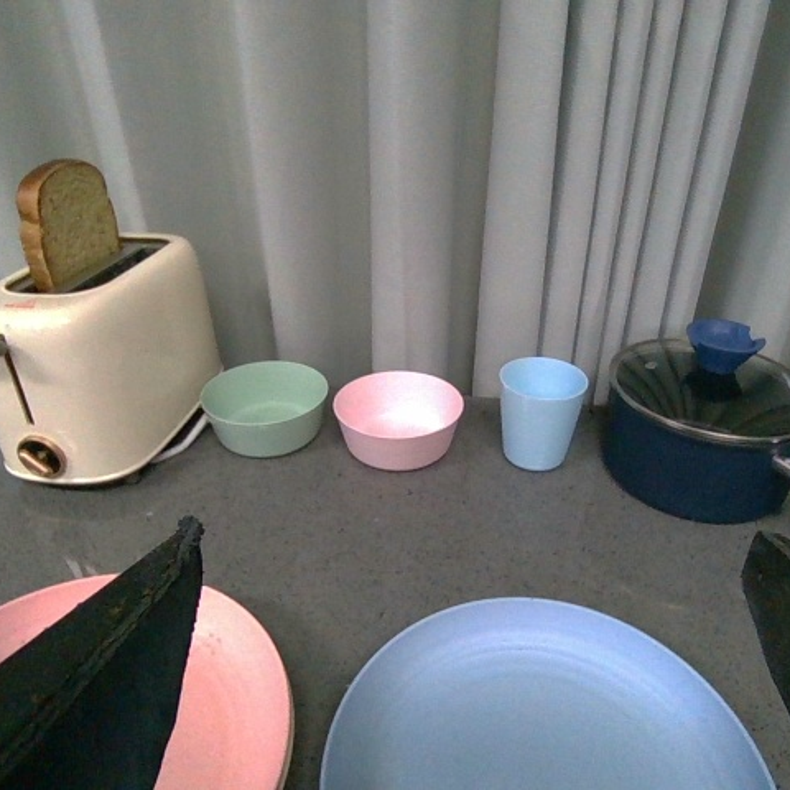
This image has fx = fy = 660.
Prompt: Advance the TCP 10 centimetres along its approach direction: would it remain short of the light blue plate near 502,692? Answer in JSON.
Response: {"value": true}

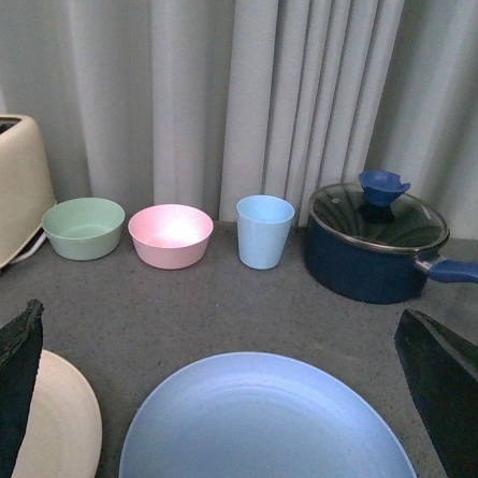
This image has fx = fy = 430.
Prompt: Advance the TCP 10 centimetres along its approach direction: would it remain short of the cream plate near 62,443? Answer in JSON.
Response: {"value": true}

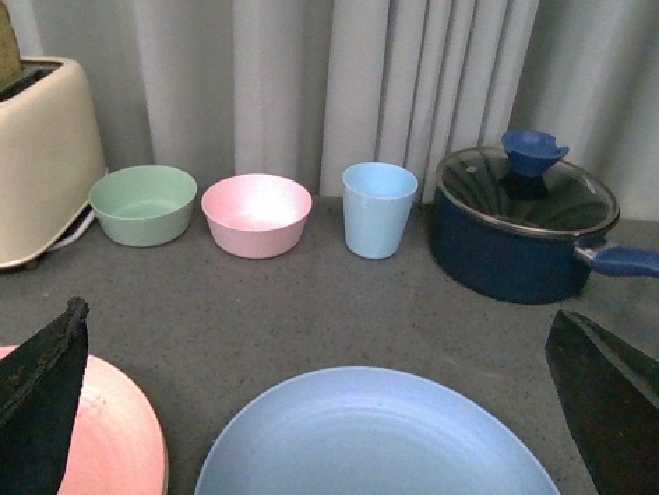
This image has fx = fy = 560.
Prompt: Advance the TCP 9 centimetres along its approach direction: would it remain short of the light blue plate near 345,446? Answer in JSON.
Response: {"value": true}

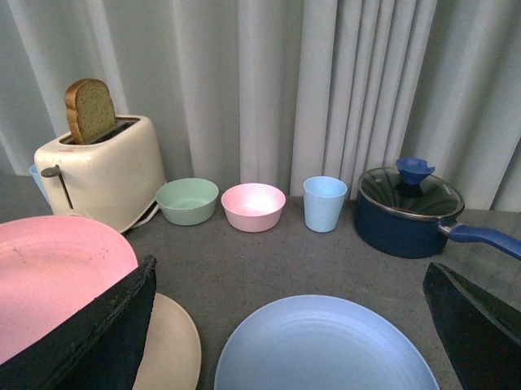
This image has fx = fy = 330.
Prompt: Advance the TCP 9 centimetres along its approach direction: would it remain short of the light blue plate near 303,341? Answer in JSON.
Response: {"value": true}

